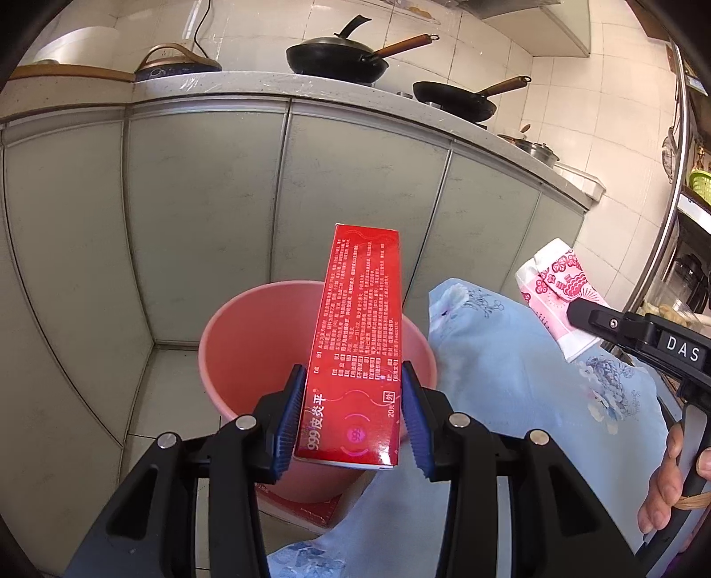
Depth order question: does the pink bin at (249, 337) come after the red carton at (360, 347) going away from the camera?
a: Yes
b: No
a
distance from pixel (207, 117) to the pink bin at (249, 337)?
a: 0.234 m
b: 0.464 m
b
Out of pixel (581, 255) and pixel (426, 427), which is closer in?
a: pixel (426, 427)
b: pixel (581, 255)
a
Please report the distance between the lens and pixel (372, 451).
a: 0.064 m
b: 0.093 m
b
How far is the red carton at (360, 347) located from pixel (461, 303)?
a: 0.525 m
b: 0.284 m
b
